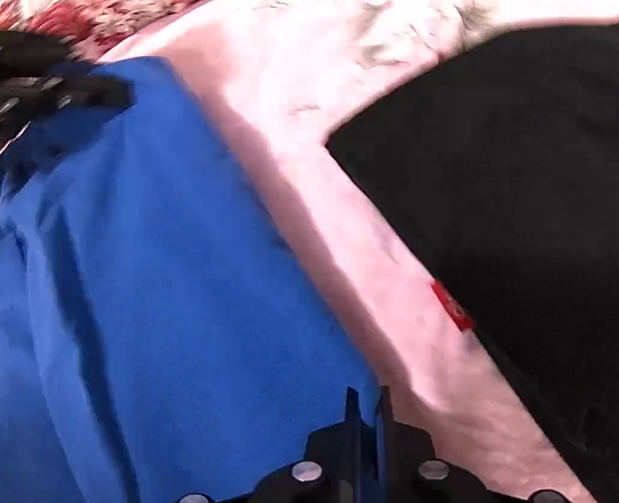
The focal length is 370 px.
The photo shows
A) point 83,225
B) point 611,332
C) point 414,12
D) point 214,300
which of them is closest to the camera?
point 611,332

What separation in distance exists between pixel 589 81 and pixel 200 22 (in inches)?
10.35

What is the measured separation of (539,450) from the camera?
9.8cm

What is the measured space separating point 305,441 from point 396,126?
116 millimetres

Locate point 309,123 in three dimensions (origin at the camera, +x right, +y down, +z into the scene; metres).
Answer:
(-0.001, -0.062, 0.172)

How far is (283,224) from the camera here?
0.504 ft

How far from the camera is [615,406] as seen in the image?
0.077m

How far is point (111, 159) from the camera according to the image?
0.539 ft

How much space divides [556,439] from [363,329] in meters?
0.081

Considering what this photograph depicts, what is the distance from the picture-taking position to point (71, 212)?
15.4 cm

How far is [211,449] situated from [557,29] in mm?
233

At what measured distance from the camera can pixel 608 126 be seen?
10.3 cm

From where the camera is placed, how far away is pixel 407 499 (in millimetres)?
61

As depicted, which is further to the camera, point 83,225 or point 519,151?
point 83,225

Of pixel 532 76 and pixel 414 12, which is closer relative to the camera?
pixel 532 76

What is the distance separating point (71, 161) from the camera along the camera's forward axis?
0.166 meters

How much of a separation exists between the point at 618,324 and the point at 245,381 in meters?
0.125

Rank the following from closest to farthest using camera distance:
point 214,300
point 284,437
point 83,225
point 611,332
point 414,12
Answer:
point 611,332
point 284,437
point 214,300
point 83,225
point 414,12

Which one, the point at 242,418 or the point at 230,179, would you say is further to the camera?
the point at 230,179

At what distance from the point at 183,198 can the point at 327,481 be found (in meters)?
0.119

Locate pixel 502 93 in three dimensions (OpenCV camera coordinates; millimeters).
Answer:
(70, -64, 119)

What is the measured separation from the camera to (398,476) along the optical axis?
69 mm

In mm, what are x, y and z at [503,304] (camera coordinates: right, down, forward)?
(59, 15, 102)
